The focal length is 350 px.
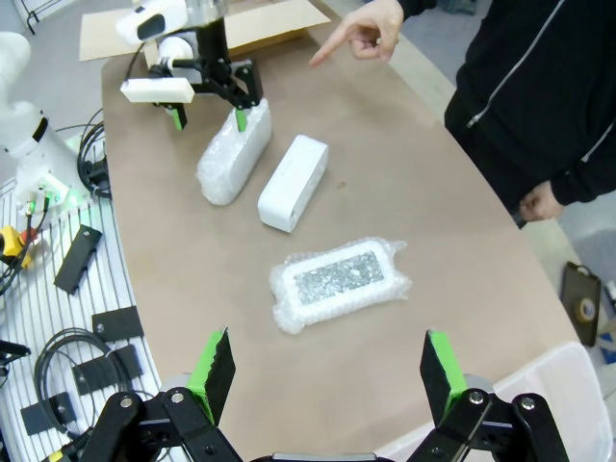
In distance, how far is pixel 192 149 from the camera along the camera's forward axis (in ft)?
1.877

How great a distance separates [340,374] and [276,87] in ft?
1.708

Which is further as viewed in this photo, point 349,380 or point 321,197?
point 321,197

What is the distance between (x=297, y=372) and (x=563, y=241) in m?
1.717

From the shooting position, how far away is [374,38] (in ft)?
1.618

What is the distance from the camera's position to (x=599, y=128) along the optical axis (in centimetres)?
41.7

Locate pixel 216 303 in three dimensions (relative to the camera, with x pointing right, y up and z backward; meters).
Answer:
(-0.127, -0.090, -0.465)

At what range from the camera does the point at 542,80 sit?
1.499 ft

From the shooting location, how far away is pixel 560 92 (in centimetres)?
43.9

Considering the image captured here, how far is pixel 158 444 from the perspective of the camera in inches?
3.51

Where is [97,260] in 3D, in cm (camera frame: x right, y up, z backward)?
(-44.2, -4.6, -64.3)

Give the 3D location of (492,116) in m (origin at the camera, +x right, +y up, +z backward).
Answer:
(0.360, 0.237, -0.591)

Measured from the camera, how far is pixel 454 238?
50.6 cm

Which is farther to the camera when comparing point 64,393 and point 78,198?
point 78,198

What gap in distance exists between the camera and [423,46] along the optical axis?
2013mm

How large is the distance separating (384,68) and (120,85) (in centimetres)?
57.8

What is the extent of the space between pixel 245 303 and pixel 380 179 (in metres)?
0.283

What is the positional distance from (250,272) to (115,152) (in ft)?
1.188

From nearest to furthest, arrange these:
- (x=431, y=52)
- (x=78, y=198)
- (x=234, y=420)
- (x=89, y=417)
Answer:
(x=234, y=420) < (x=89, y=417) < (x=78, y=198) < (x=431, y=52)

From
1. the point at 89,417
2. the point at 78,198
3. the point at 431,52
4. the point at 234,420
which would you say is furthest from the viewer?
the point at 431,52

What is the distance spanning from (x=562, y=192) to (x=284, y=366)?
611 millimetres

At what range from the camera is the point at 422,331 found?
0.450 m

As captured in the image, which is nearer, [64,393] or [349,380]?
[349,380]
